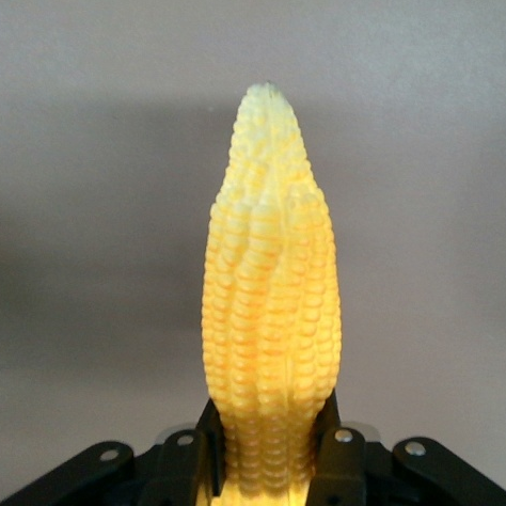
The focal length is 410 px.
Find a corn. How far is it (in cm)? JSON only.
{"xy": [270, 291], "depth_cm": 11.8}
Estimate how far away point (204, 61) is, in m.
0.31
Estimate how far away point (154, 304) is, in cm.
38.7
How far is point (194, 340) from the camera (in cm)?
39.9
